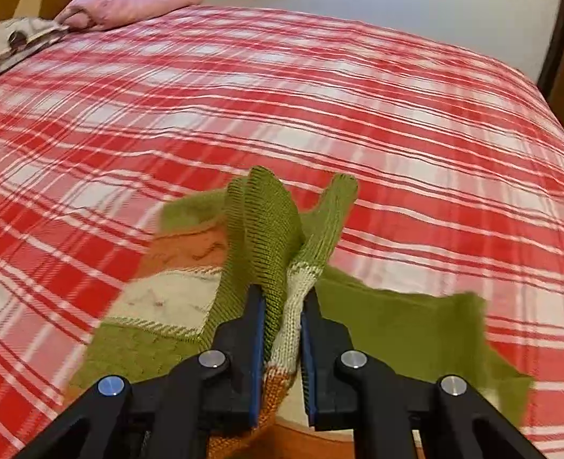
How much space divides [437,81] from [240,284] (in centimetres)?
67.1

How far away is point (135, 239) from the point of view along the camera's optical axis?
0.926 ft

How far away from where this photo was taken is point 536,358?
203mm

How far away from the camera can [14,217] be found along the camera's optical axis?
0.967 ft

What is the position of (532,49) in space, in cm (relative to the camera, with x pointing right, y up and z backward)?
(157.1, 108.0, -136.4)

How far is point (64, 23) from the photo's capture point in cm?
89.1

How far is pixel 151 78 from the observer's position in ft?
1.81

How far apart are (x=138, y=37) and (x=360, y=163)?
2.661ft

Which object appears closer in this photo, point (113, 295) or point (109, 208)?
point (113, 295)

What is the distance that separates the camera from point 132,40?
2.486ft

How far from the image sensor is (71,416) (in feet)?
0.17

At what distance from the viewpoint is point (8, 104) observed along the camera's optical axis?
0.50 metres

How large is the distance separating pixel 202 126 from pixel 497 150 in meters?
0.44

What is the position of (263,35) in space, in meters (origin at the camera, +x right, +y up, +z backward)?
(-0.048, 0.519, -0.773)

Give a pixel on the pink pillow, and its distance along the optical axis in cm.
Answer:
[140,0], 96.4 cm

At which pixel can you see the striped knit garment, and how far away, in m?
[178,295], 0.167 m

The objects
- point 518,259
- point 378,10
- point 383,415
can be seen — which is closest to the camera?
point 383,415

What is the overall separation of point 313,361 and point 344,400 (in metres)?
0.01

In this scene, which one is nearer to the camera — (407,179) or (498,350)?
(498,350)
